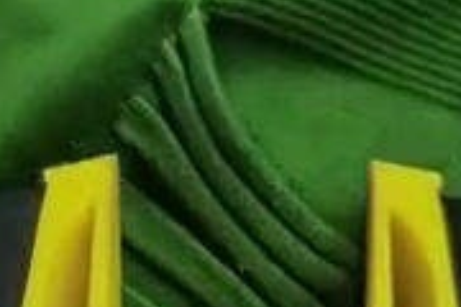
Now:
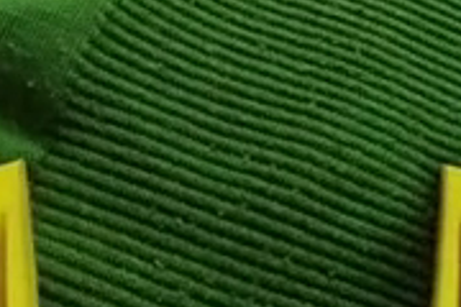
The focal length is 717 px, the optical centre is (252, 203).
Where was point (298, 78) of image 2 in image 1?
out of view
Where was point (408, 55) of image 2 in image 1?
out of view
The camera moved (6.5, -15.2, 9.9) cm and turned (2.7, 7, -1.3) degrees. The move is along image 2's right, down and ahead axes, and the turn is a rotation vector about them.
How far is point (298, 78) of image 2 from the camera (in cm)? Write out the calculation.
In image 1: out of view, so can't triangulate
Depth ≈ 20.8 cm
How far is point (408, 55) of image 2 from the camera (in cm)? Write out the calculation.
In image 1: out of view, so can't triangulate
Depth ≈ 21.2 cm
